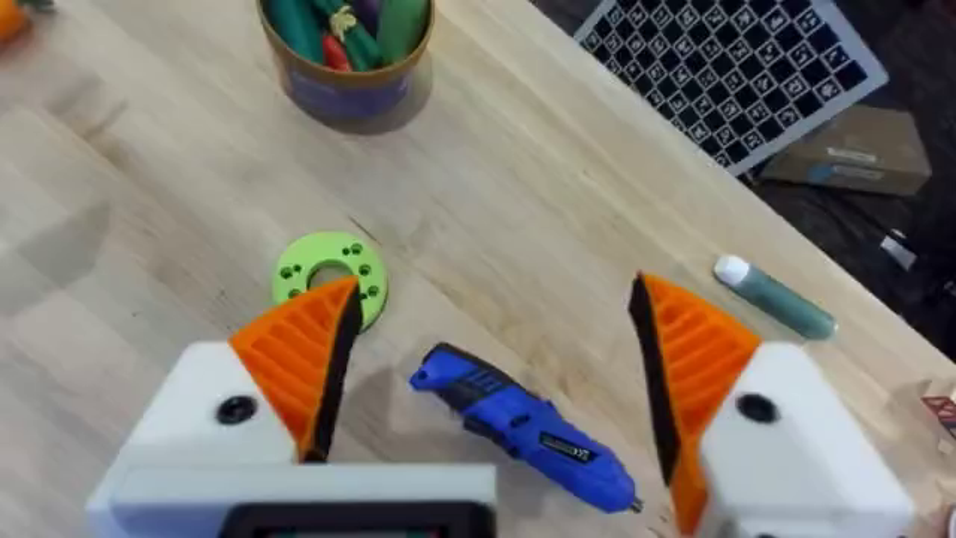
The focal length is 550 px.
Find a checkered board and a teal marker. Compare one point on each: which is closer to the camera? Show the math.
Checkered board: pixel (740, 65), depth ≈ 143.3 cm
Teal marker: pixel (776, 296), depth ≈ 54.7 cm
Depths: 54.7 < 143.3
Closer to the camera: teal marker
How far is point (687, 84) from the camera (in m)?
1.569
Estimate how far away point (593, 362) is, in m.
0.501
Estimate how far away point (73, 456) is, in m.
0.380
